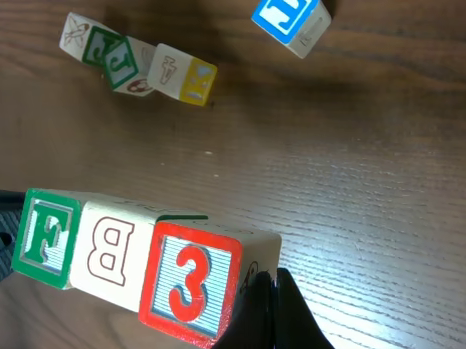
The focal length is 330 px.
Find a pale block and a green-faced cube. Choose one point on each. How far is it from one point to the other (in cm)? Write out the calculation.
Pale block: at (182, 75), depth ≈ 20.7 cm
Green-faced cube: at (129, 56), depth ≈ 22.5 cm
Difference in the image plane ≈ 4.6 cm
Depth difference = 22.5 − 20.7 = 1.8 cm
Distance = √(difference in the image plane² + depth difference²) = √(4.6² + 1.8²) = 4.9 cm
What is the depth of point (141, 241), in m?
0.094
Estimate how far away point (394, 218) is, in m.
0.189
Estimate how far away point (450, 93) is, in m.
0.173
